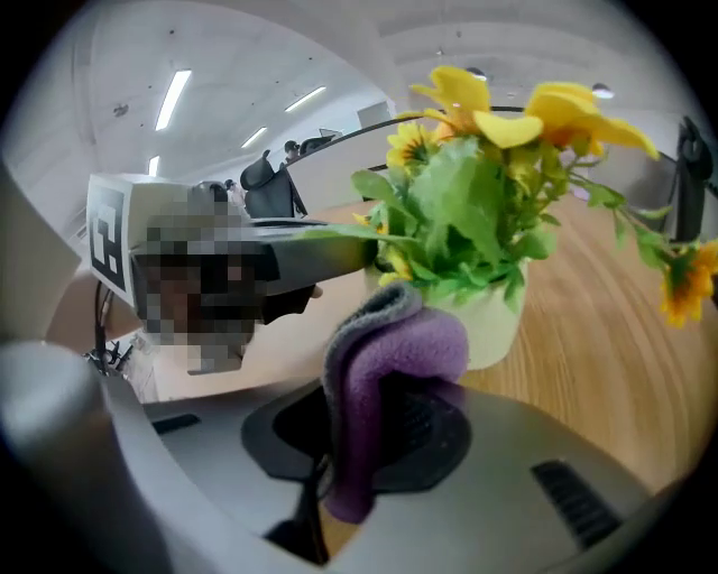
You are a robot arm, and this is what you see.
Which has the larger distance to the camera, the spot at <287, 336> or the spot at <269, 147>?
Answer: The spot at <269, 147>
Depth reading at the spot at <252, 178>? [centimeters]
Answer: 83.1 cm
Let me know the depth of the spot at <340, 241>. [centimeters]
Answer: 8.6 cm
How far is the spot at <334, 351> from me, looking through this camera? [centimeters]
Answer: 7.5 cm
Let me know whether the spot at <401, 324> is farther from the camera than 20 cm. Yes or no?
Answer: No
